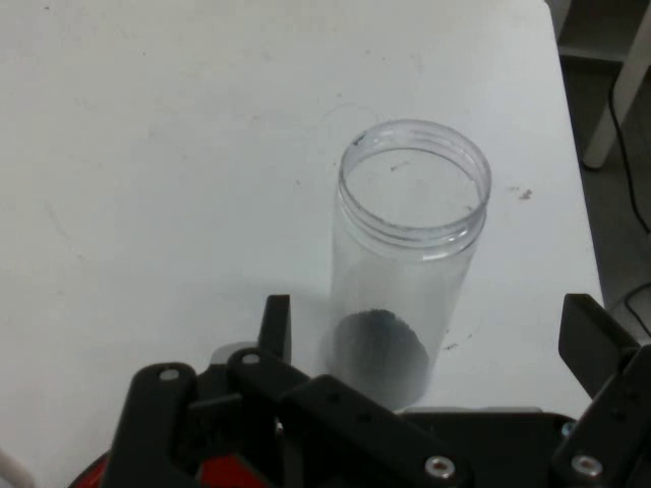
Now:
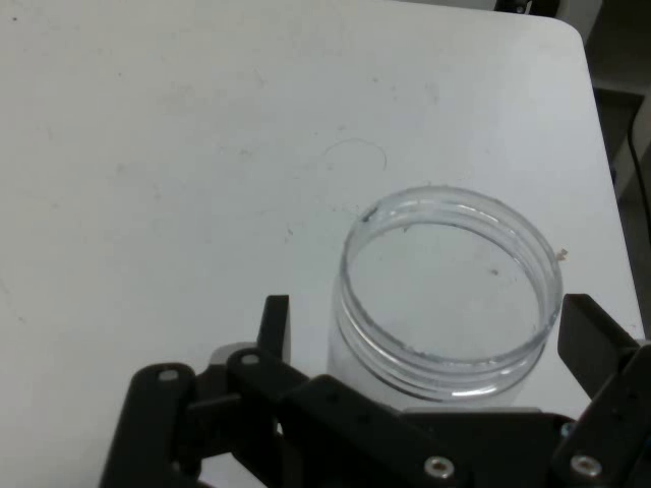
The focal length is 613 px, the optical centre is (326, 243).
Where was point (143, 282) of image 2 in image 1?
[177, 227]
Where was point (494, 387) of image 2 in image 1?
[445, 253]
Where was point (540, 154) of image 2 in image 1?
[511, 111]
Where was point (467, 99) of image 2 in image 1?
[447, 66]
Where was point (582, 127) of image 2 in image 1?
[548, 88]
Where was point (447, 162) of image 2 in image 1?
[430, 121]
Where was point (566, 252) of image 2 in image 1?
[530, 192]
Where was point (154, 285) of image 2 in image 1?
[186, 229]
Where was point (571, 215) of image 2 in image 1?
[536, 161]
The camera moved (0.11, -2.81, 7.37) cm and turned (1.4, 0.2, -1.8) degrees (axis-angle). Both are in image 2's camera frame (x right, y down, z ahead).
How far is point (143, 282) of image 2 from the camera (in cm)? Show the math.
Match in image 1: (177, 227)
Lens distortion: small
Without the rotation = (177, 227) rotated by (-1.4, -0.2, 1.8) degrees = (175, 237)
Parallax in y = 237 - 282 = -45 px
Pixels from centre = 237 - 243 = -6 px
Depth = (focal length × move down - pixels from centre × move ahead) / parallax = (613 × (-2.81) - (-6) × 7.37) / (-45) = (-1722.53 - (-44.22)) / (-45) = -1678.31 / (-45) = 37.3 cm
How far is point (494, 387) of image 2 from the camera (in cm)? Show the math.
Match in image 1: (445, 253)
Lens distortion: small
Without the rotation = (445, 253) rotated by (-1.4, -0.2, 1.8) degrees = (442, 272)
Parallax in y = 272 - 387 = -115 px
Pixels from centre = 272 - 243 = 29 px
Depth = (focal length × move down - pixels from centre × move ahead) / parallax = (613 × (-2.81) - 29 × 7.37) / (-115) = (-1722.53 - 213.73) / (-115) = -1936.26 / (-115) = 16.8 cm
